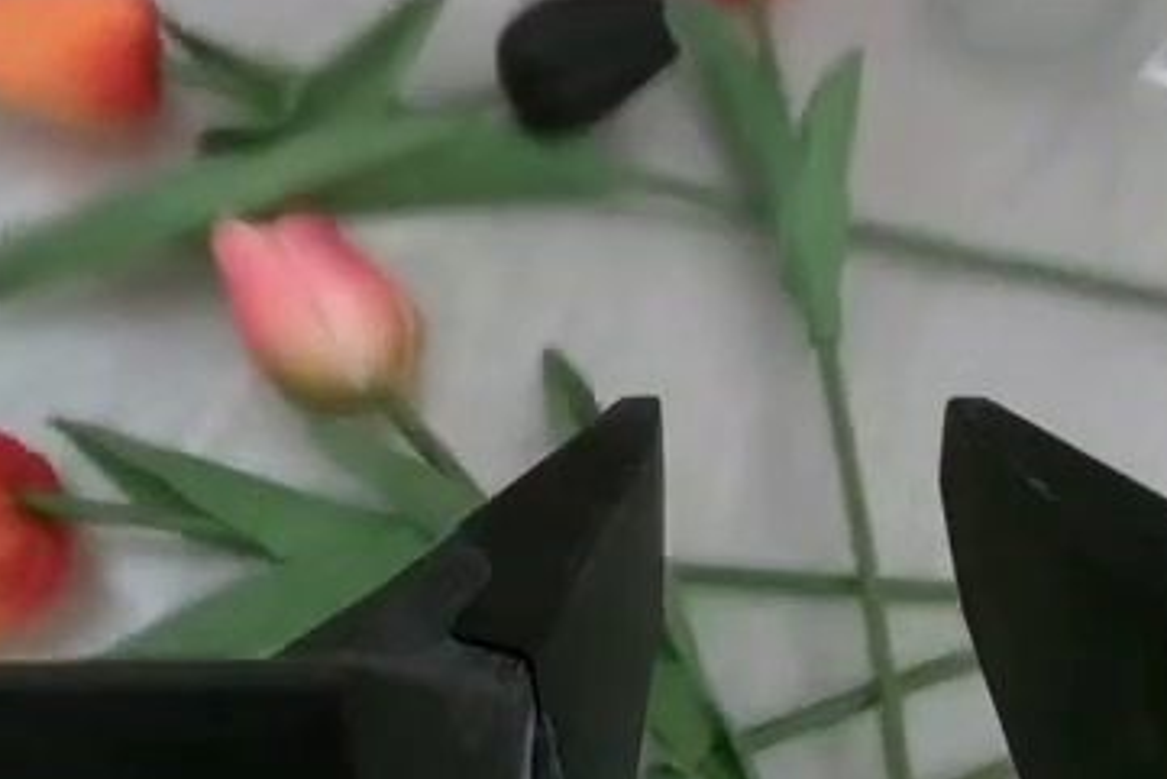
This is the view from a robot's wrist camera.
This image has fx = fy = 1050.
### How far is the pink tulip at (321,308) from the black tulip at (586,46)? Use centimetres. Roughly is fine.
9 cm

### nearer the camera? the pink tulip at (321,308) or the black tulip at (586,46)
the pink tulip

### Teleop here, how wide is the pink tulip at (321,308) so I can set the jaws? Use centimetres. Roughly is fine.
3 cm

